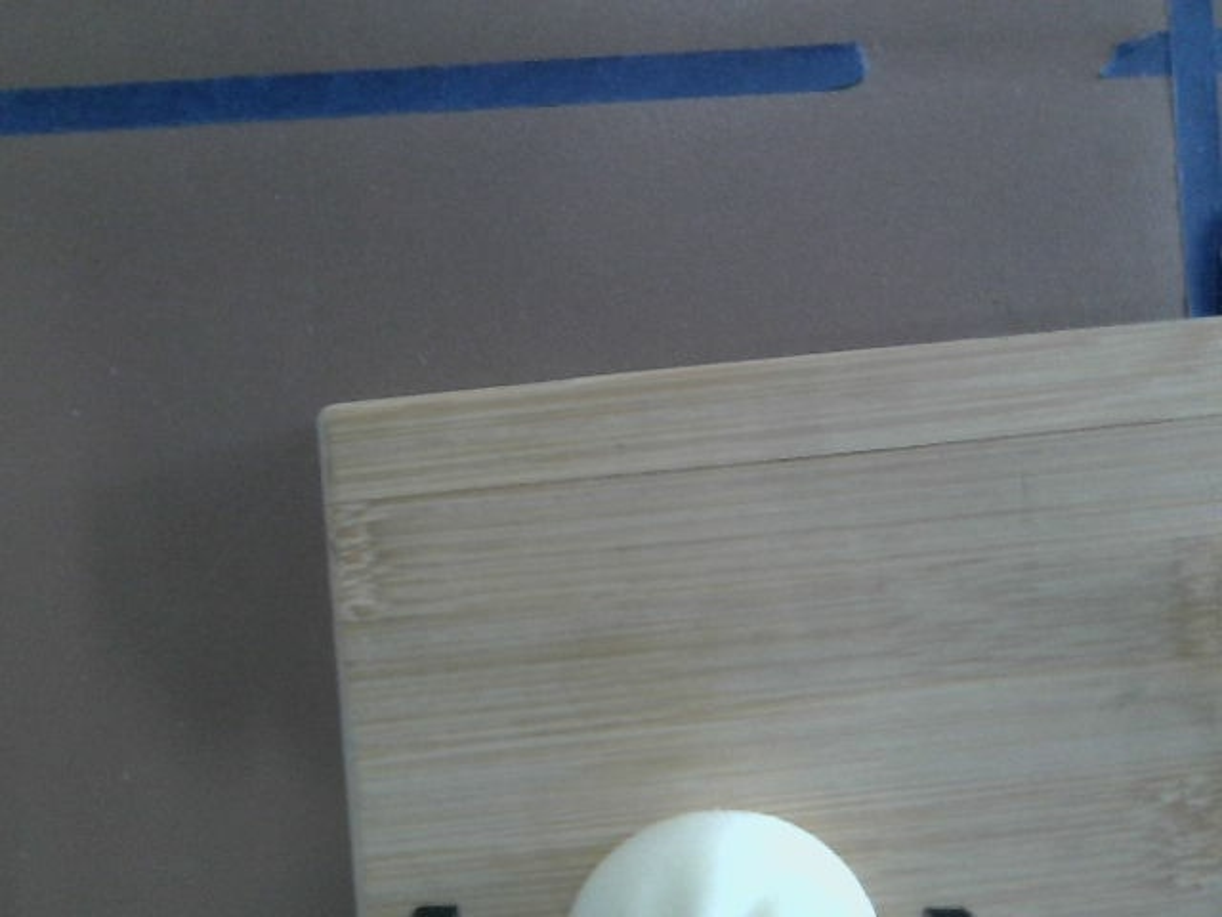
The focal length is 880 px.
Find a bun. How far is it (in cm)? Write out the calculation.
Pixel: (724, 870)
Opposite edges: (598, 863), (846, 863)
Span in the image = 846 - 598 = 248 px
Actual span: about 4.3 cm
Distance from the camera = focal length * actual span / span in the image = 880 * 4.3 / 248 = 15.3 cm
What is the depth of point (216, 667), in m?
0.185
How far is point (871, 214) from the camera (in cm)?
19.0
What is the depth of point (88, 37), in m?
0.189
